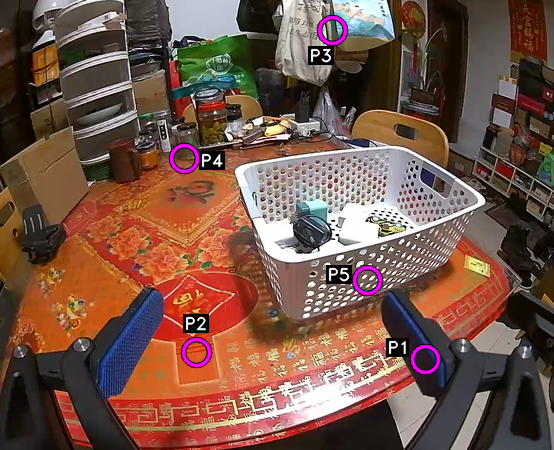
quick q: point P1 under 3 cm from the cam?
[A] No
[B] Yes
[A] No
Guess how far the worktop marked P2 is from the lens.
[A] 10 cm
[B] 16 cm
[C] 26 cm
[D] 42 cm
[C] 26 cm
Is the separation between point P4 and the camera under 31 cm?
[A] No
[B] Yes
[A] No
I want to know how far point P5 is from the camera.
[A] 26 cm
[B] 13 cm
[A] 26 cm
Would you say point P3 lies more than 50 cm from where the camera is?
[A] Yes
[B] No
[A] Yes
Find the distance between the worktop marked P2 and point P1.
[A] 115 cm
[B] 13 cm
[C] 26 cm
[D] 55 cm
[C] 26 cm
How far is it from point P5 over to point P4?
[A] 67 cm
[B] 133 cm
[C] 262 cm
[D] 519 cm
[A] 67 cm
